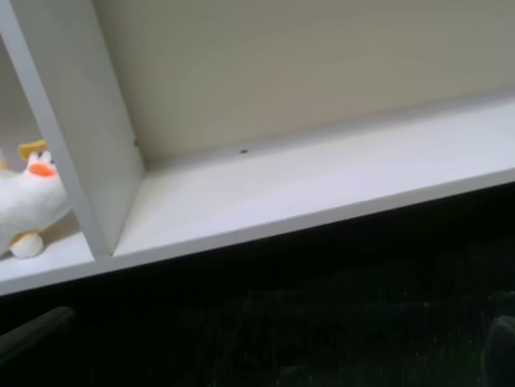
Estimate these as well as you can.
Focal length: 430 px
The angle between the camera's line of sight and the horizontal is 26°.
